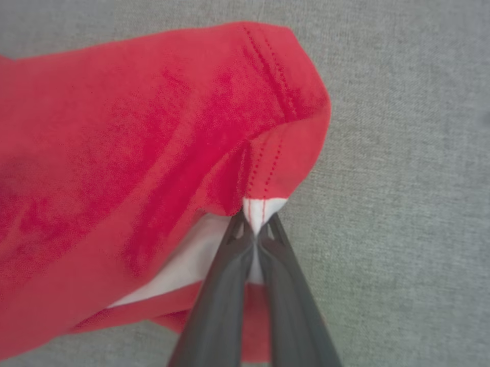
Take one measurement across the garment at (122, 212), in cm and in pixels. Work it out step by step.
Real span ≈ 12.4 cm
Edge pixels: (114, 42), (128, 322)
Span in pixels = √((128 - 114)² + (322 - 42)²) = 280 px
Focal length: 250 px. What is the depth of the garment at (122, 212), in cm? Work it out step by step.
Distance = focal length · real span / span in pixels = 250 · 12.4 / 280 = 11.1 cm
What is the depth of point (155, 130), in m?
0.111
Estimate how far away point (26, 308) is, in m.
0.104
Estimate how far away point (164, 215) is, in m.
0.107
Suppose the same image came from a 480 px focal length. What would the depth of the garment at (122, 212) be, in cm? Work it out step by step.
Distance = focal length · real span / span in pixels = 480 · 12.4 / 280 = 21.3 cm
